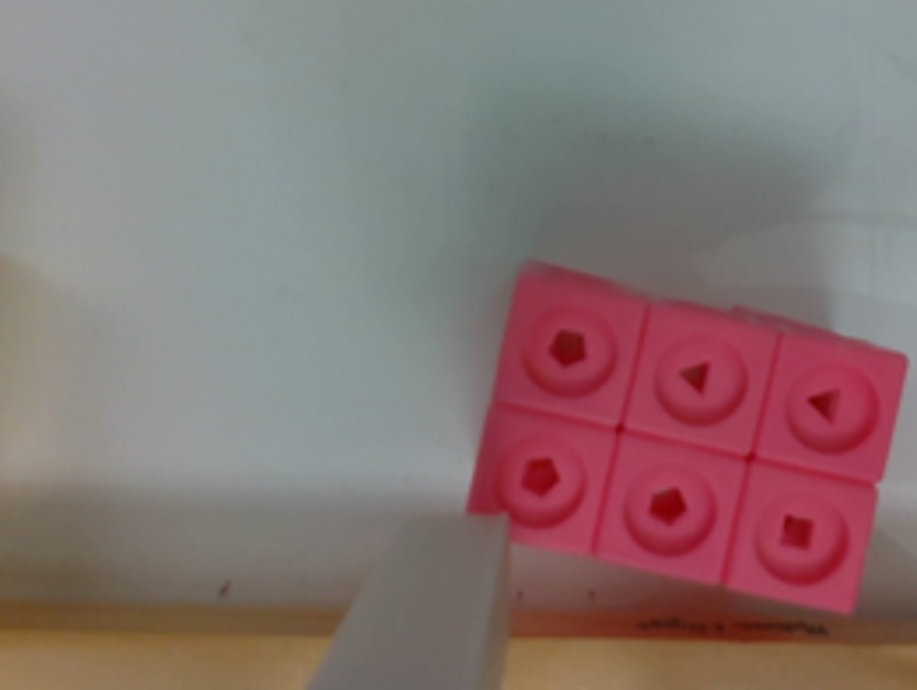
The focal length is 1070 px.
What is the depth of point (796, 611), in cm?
19.3
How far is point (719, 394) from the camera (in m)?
0.159
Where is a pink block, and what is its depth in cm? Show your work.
Position in the image: (803, 530)
Opposite edges: (788, 602), (815, 475)
Size in the image = √((815 - 788)² + (602 - 475)²) = 130 px
Real size ≈ 1.9 cm
Depth = focal length × real size / size in the image = 1070 × 1.9 / 130 = 15.6 cm
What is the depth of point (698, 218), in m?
0.193
